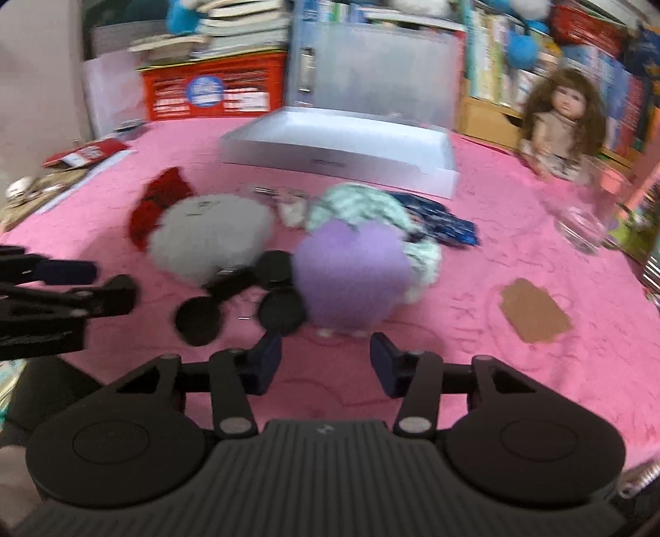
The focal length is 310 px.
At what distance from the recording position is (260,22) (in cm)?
46.8

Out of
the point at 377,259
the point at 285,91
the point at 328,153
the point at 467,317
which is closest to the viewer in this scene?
the point at 377,259

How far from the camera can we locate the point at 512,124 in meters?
0.512

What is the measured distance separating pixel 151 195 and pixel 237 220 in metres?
0.093

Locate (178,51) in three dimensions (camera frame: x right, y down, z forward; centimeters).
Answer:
(-34.6, -49.6, 52.9)

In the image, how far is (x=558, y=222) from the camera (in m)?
0.303

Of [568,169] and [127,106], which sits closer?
[568,169]

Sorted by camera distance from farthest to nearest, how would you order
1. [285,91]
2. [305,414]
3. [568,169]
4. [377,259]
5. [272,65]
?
[285,91] → [272,65] → [568,169] → [377,259] → [305,414]

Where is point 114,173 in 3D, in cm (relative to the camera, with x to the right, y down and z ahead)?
(-32.8, -13.9, 37.8)

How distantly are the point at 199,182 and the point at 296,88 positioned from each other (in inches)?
13.16

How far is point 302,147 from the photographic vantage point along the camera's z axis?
0.341 metres

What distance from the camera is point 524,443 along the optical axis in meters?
0.044

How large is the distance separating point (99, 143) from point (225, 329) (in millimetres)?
522

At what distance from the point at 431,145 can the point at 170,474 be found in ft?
1.738

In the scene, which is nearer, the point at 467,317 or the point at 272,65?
the point at 467,317

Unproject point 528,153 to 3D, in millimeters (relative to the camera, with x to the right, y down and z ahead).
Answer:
(371, -202, 451)

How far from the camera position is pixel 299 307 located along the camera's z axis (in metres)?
0.188

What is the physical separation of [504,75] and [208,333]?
735 millimetres

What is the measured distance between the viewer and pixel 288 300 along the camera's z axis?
19.4cm

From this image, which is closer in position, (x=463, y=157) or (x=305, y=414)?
(x=305, y=414)

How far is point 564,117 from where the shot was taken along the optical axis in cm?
40.1

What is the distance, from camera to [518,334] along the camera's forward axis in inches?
7.26

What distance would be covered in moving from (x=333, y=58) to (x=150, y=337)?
58.0 centimetres
